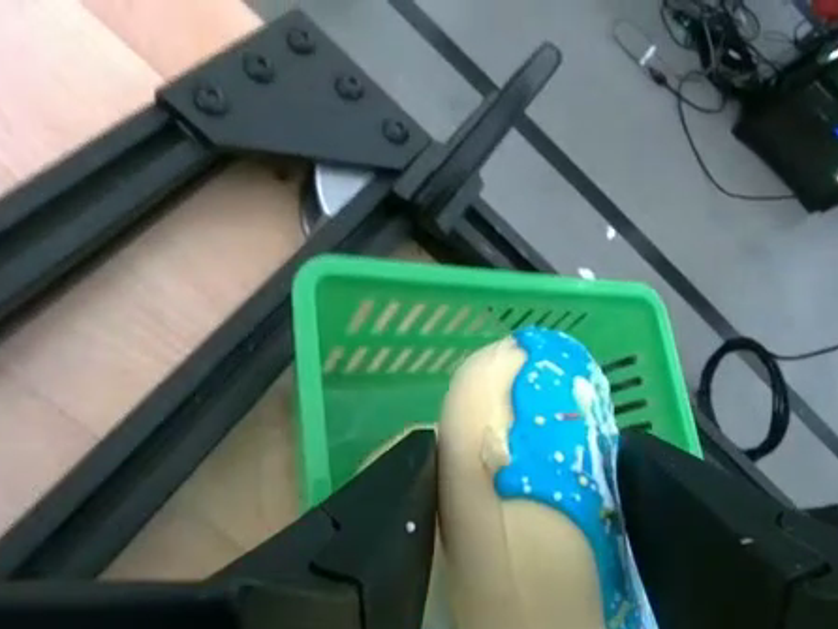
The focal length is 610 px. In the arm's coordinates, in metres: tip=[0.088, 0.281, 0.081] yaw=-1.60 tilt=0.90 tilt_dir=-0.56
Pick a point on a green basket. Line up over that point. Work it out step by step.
Green basket: pixel (483, 320)
Spot straight below the gripper: (525, 450)
Offset right in the image ≈ 0.022 m, ignoring height (the point only appears left of the landing spot because of the viewpoint)
Offset up in the image ≈ 0.049 m
Image right, in the arm's axes = (cos(yaw), sin(yaw)) = (cos(-1.60), sin(-1.60)) = (-0.029, -1.000)
Image up, in the arm's axes = (-sin(yaw), cos(yaw)) = (1.000, -0.029)
Move = offset right · image right + offset up · image up = 0.022 · (-0.029, -1.000) + 0.049 · (1.000, -0.029) = (0.048, -0.023) m
New position = tip + move = (0.088, 0.281) + (0.048, -0.023) = (0.136, 0.258) m
Length of the move = √(0.048² + (-0.023)²) = 0.053 m
Lined up before the move (within 0.02 m)? 0.053 ≥ 0.02, so no
